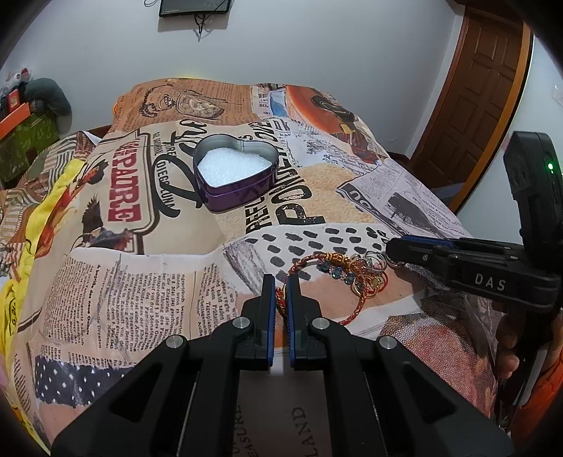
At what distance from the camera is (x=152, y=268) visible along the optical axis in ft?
0.501

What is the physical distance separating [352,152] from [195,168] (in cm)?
30.3

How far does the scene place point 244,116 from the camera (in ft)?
1.689

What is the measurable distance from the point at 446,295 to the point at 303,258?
123 mm

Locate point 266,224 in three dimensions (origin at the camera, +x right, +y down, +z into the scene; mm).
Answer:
(-13, -2, 180)

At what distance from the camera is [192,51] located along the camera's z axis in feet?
2.884

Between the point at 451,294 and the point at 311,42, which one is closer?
the point at 451,294

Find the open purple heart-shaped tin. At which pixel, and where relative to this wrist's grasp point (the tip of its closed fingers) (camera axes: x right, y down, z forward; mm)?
[234,172], offset (-53, -95, 101)

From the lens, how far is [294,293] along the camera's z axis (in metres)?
0.103

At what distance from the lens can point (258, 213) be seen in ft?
0.665

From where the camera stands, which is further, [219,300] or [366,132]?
[366,132]

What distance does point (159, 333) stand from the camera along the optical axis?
0.380 feet

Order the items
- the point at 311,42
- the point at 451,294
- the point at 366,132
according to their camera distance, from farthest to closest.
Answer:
the point at 311,42, the point at 366,132, the point at 451,294

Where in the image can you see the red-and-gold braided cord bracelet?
(310, 262)

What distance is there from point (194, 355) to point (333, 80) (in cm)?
166.0

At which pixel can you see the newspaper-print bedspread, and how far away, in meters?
(148, 281), 0.142 meters

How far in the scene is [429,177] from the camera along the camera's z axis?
1.686 m

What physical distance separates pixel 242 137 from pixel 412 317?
1.037 ft

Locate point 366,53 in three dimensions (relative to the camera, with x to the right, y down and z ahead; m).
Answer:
(0.614, -1.257, 1.108)

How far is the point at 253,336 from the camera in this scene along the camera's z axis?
74 mm
